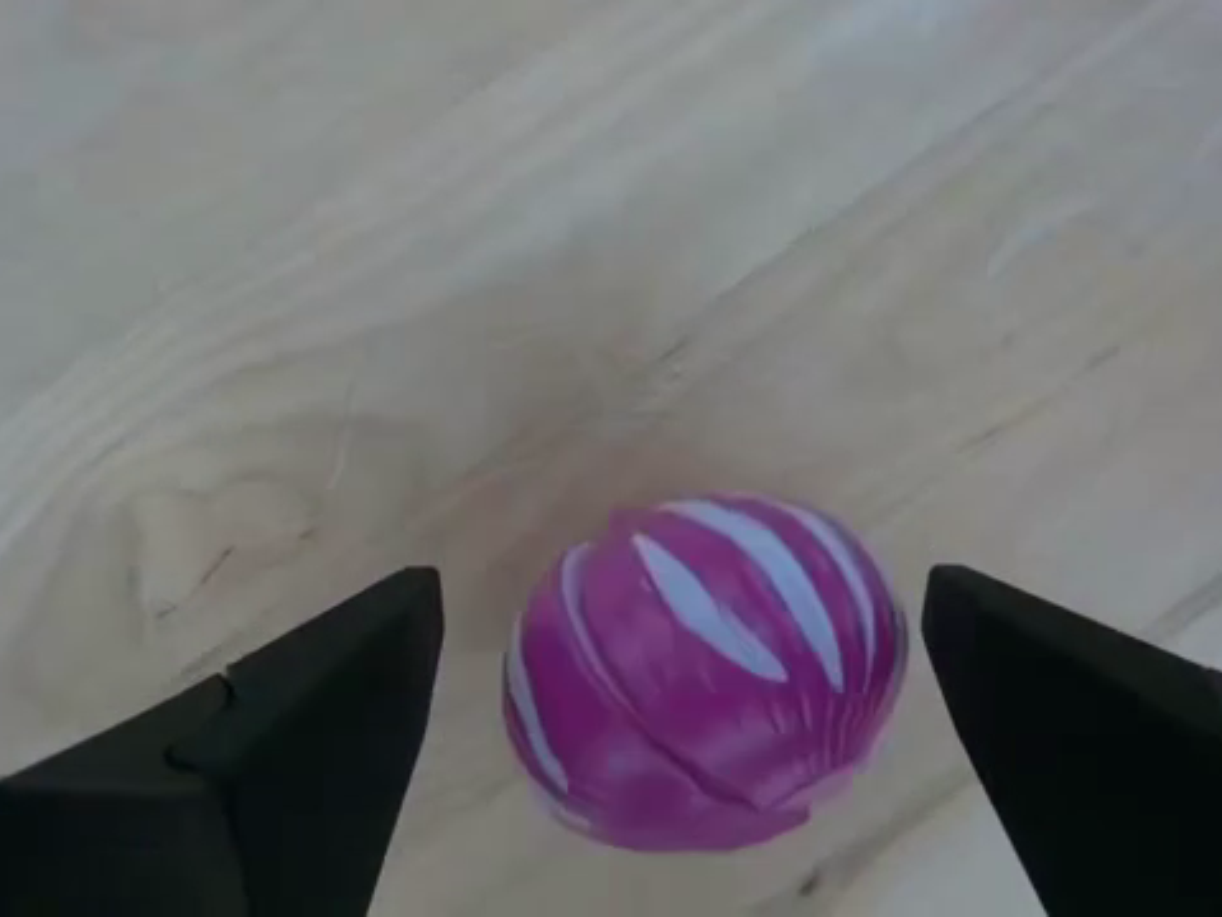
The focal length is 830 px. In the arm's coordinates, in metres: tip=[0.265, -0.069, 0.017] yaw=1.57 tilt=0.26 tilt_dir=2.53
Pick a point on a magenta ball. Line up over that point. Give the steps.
Magenta ball: pixel (703, 668)
Spot straight below the gripper: (691, 609)
Gap right in the picture ≈ -0.003 m
Gap up in the picture ≈ 0.000 m
Picture right, in the arm's axes = (cos(yaw), sin(yaw)) = (cos(1.57), sin(1.57)) = (0.001, 1.000)
Picture up, in the arm's axes = (-sin(yaw), cos(yaw)) = (-1.000, 0.001)
Move = gap right · picture right + gap up · picture up = -0.003 · (0.001, 1.000) + 0.000 · (-1.000, 0.001) = (0.000, -0.003) m
New position = tip + move = (0.265, -0.069) + (0.000, -0.003) = (0.265, -0.072) m
Length of the move = √(0.000² + (-0.003)²) = 0.003 m
Already lined up (within 0.02 m)? 0.003 < 0.02, so yes
